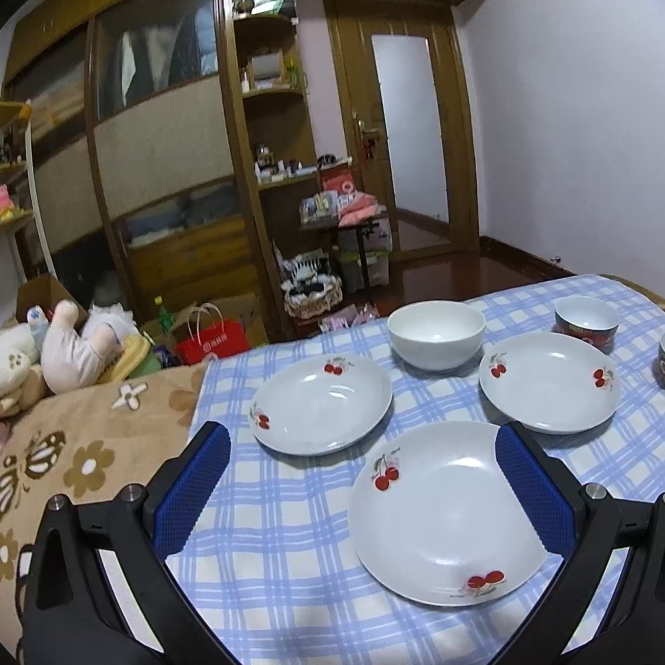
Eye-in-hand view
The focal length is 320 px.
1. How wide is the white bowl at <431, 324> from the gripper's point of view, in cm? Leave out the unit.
11.9
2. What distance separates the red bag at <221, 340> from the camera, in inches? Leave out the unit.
38.3
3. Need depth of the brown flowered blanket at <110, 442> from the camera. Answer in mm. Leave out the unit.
363
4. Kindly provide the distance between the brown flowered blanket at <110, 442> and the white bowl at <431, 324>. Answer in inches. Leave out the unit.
21.9
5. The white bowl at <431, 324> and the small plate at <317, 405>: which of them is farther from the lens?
white bowl
